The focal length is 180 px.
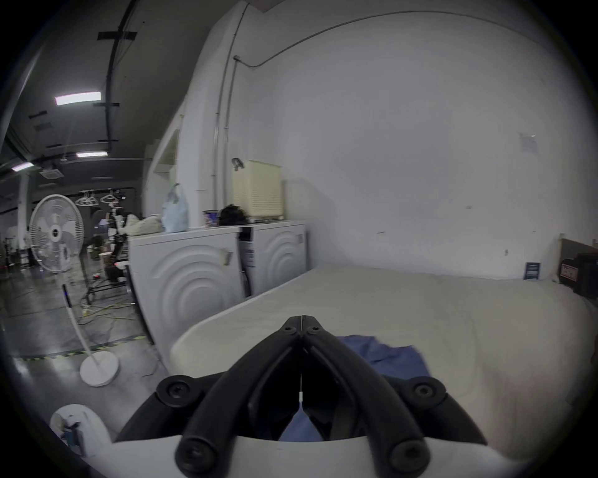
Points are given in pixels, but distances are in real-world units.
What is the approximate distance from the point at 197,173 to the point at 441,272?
7.283ft

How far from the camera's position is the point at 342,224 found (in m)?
1.280

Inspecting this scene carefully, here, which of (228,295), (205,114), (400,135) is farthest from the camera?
(205,114)

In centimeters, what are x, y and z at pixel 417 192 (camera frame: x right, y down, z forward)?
(78.1, -31.2, 98.0)

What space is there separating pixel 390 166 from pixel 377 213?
343mm

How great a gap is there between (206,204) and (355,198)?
139.9cm

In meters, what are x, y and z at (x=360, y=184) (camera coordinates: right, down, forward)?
(0.435, -0.391, 1.176)

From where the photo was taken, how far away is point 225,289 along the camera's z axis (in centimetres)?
81.5

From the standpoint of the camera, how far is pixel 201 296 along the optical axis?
0.702 m

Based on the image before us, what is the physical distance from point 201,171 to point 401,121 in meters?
1.819

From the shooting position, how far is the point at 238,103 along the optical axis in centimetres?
164.9

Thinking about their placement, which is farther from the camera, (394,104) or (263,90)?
(263,90)

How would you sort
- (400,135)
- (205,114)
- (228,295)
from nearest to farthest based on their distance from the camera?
1. (228,295)
2. (400,135)
3. (205,114)

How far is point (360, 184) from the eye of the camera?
1176mm

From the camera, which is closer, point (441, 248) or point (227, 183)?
point (441, 248)

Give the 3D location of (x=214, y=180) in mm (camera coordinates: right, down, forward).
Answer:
(-880, -622, 1651)

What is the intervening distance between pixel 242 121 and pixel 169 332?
2.174 meters

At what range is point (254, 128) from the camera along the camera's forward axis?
5.375 ft

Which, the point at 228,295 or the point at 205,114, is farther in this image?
the point at 205,114

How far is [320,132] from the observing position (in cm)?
128.9

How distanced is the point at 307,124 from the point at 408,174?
3.098 feet

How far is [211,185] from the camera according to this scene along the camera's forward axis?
1.635 m

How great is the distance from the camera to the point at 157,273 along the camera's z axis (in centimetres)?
53.7
